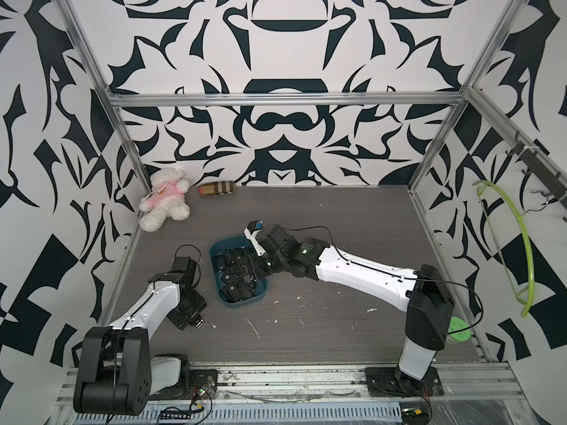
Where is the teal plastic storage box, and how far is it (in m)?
(219, 244), 0.967 m
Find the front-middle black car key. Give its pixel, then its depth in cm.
(221, 263), 96.2 cm
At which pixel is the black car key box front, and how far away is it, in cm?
(229, 292), 89.1 cm
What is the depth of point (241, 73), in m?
0.882
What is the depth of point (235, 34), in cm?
80.3
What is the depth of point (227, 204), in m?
1.180
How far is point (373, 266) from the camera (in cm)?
51.9
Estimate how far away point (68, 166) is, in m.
0.775
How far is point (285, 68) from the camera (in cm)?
88.1
